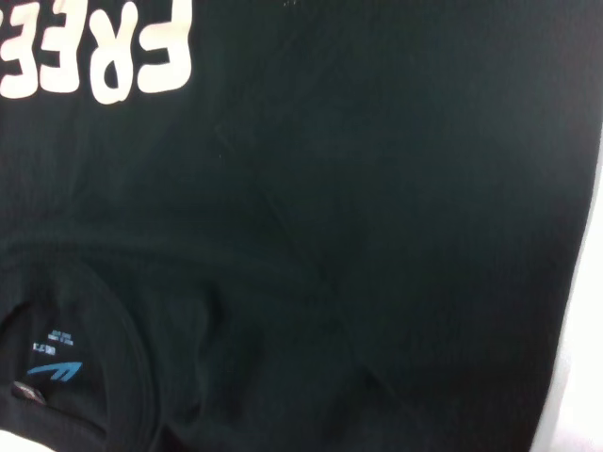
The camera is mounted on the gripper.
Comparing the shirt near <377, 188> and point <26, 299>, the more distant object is point <26, 299>.
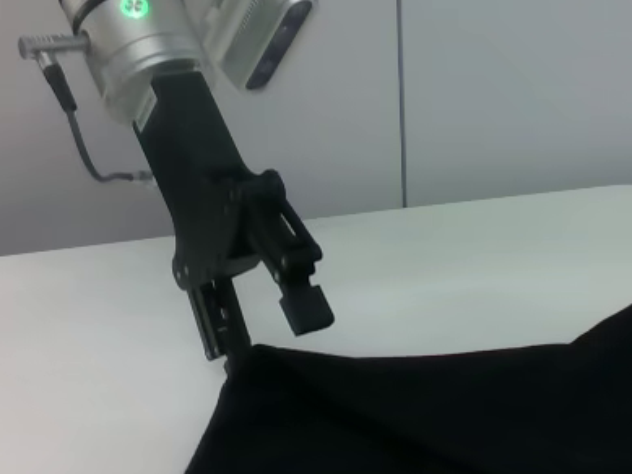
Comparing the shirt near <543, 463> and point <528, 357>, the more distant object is point <528, 357>.
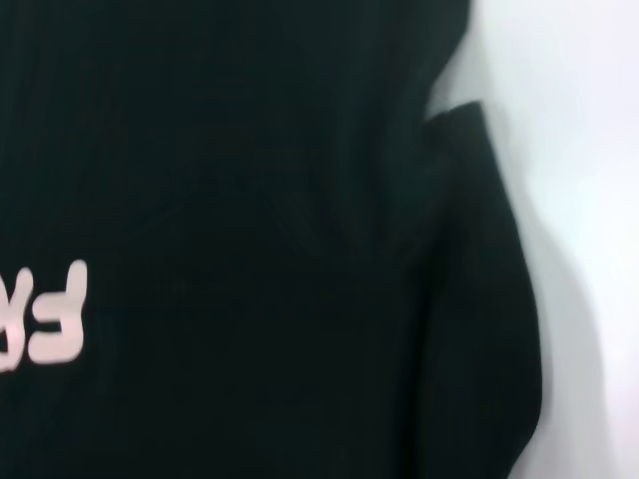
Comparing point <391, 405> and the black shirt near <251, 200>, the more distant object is the black shirt near <251, 200>.
